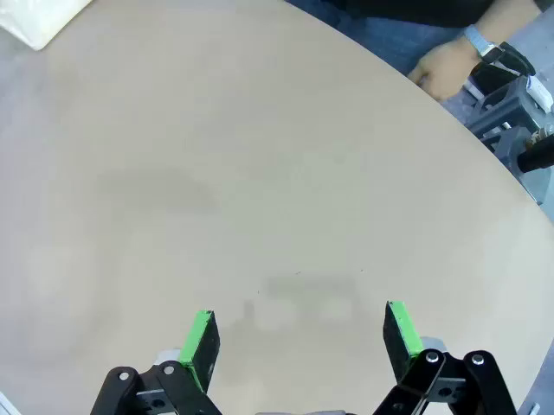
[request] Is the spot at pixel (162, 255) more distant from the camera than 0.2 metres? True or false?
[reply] true
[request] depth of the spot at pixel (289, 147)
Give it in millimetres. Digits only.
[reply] 281
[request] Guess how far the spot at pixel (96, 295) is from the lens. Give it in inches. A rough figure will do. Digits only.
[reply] 10
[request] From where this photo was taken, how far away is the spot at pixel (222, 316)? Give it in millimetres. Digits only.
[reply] 251
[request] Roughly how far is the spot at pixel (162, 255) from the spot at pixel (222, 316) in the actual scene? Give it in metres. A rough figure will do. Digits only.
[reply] 0.07
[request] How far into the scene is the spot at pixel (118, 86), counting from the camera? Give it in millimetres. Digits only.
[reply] 278
